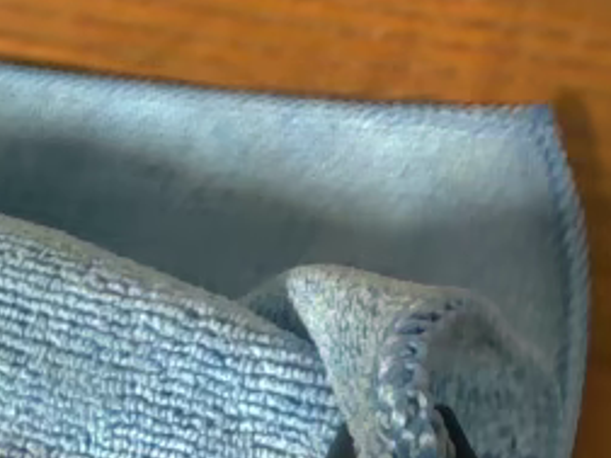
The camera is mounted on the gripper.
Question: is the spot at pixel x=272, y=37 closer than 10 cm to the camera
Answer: No

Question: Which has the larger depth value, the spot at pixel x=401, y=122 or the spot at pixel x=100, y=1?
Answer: The spot at pixel x=100, y=1

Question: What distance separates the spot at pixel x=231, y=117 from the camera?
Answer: Roughly 16.8 cm

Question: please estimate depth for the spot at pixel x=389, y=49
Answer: Roughly 16.1 cm

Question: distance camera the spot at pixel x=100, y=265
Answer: Roughly 14.8 cm

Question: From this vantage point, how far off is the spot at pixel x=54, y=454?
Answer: Roughly 14.3 cm

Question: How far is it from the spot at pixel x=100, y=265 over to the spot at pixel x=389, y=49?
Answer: Roughly 7.1 cm

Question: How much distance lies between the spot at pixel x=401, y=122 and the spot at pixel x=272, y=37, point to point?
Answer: Roughly 3.5 cm

